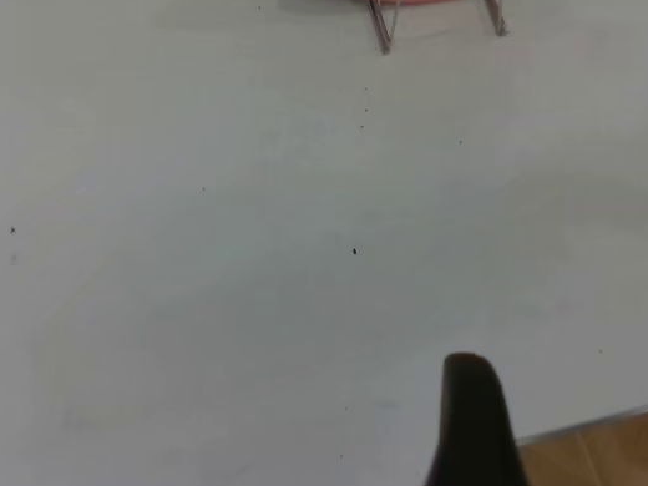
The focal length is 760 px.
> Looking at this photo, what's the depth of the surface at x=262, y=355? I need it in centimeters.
about 44.4 cm
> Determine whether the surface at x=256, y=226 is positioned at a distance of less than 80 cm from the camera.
yes
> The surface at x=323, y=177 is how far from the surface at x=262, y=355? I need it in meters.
about 0.125 m
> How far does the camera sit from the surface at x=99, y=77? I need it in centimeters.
about 54.2 cm
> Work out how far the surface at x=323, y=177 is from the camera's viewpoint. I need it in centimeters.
about 49.6 cm
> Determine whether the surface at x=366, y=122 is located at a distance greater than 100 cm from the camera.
no
